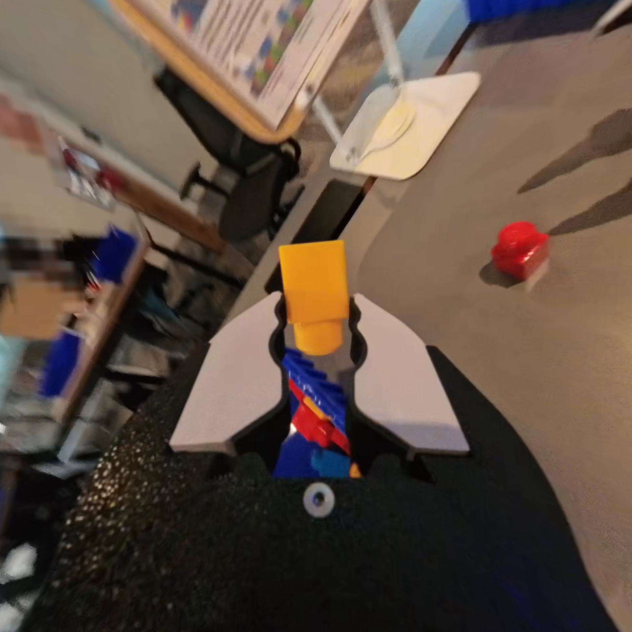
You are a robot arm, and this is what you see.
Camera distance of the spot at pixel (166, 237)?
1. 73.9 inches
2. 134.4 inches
2. 134.4 inches
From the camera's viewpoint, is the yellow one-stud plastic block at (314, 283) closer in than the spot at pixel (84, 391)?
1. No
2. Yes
2. Yes
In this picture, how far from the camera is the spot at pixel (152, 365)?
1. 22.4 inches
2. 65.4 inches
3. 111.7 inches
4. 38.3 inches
3. 111.7 inches
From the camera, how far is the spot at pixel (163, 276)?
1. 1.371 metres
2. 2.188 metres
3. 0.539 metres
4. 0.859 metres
2. 2.188 metres
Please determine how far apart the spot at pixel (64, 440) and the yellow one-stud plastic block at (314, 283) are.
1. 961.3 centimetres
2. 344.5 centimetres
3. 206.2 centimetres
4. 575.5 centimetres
4. 575.5 centimetres
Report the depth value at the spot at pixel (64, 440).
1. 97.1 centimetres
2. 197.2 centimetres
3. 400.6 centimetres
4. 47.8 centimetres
3. 400.6 centimetres
